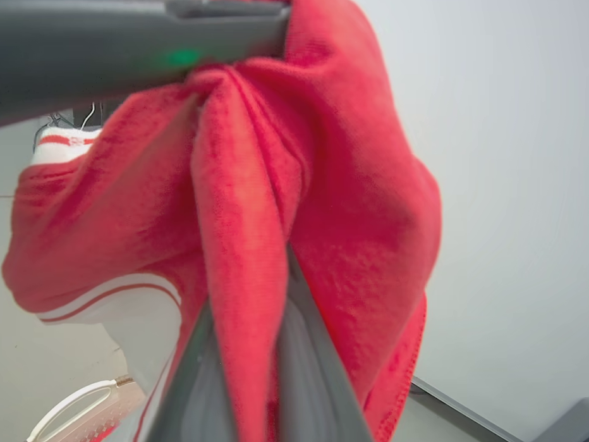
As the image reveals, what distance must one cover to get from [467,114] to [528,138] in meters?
0.090

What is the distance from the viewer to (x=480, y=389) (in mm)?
626

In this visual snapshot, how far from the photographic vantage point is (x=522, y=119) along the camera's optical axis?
1.522 feet

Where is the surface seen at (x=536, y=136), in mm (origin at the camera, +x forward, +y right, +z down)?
(463, 346, -122)

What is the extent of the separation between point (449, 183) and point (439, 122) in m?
0.101

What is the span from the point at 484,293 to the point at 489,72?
0.359m

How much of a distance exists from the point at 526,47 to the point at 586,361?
0.502 m

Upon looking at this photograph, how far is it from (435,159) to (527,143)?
0.124 m

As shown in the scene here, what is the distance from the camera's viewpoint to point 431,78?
497mm

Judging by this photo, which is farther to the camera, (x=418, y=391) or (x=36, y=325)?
(x=418, y=391)

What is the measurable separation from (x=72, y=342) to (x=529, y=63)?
3.006 feet

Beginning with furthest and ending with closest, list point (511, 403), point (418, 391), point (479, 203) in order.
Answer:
point (418, 391) → point (511, 403) → point (479, 203)

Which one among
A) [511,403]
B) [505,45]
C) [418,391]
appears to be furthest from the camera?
[418,391]

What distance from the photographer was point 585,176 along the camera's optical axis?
45.2 cm

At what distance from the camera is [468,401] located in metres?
0.644

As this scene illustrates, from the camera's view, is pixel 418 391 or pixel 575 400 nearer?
pixel 575 400

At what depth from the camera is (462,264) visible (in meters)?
0.567

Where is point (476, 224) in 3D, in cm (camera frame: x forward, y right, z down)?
(53.5, 29.9, 0.5)

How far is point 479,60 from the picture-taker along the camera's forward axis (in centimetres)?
46.3

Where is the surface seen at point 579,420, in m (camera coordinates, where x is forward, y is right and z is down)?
(0.559, 0.503, 0.353)

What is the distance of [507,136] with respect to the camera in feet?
1.571

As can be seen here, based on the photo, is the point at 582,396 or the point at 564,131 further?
the point at 582,396

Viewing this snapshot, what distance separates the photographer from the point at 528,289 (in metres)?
0.531
